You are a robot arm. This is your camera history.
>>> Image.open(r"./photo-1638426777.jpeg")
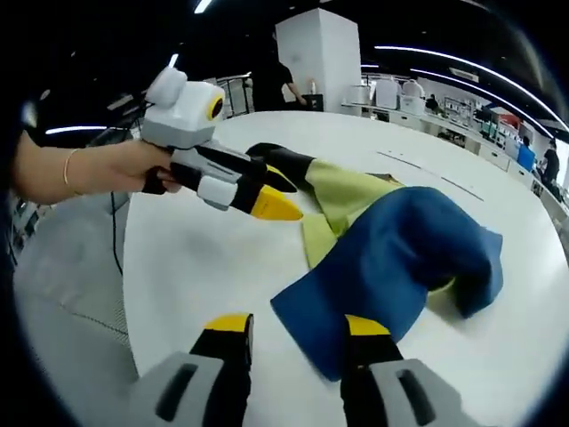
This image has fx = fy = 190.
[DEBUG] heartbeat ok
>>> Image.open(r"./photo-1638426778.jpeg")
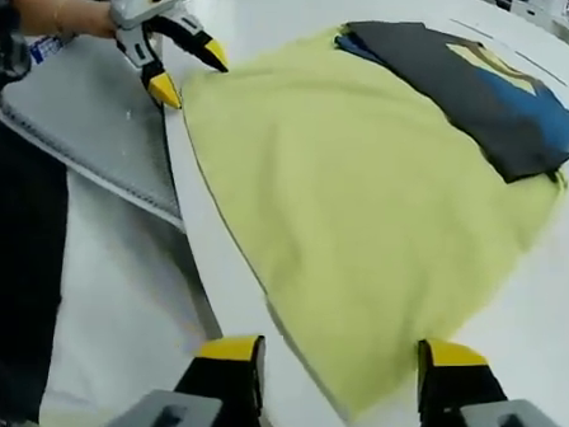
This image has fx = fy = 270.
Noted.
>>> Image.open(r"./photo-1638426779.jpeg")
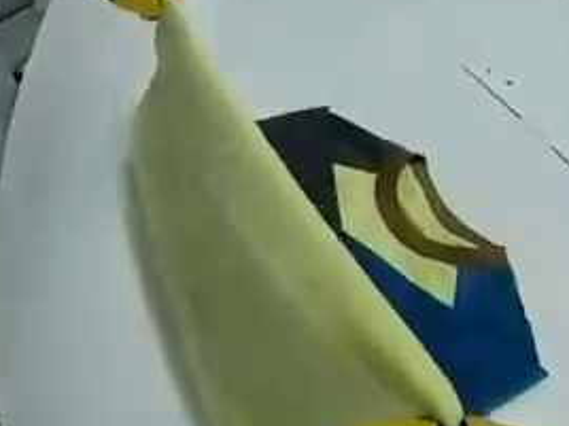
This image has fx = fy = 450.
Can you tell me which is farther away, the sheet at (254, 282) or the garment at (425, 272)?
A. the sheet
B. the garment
B
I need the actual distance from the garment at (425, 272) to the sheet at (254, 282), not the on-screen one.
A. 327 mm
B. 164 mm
B
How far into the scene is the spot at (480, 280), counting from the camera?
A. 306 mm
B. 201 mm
A
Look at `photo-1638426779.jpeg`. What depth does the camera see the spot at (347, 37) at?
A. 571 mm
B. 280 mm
A
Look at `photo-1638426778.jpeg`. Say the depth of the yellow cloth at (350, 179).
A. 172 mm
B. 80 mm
A
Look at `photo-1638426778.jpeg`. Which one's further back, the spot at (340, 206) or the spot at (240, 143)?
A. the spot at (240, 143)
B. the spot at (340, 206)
A
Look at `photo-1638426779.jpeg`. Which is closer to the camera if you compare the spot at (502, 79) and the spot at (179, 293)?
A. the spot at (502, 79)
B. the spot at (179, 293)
B
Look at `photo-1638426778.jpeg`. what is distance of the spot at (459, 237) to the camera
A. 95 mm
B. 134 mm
B
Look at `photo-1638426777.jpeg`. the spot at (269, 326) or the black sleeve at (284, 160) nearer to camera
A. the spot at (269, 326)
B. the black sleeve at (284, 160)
A
